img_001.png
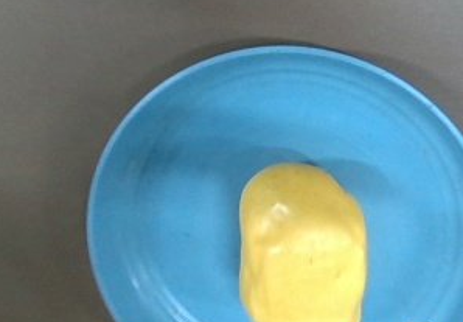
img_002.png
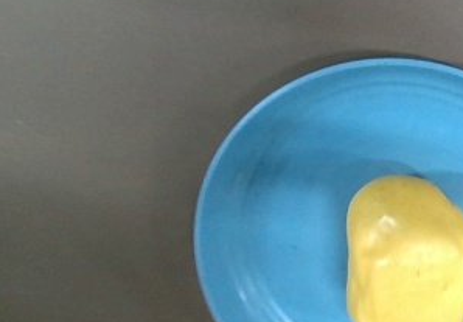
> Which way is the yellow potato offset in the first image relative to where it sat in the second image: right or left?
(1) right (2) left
2
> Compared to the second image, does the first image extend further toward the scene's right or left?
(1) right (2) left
1
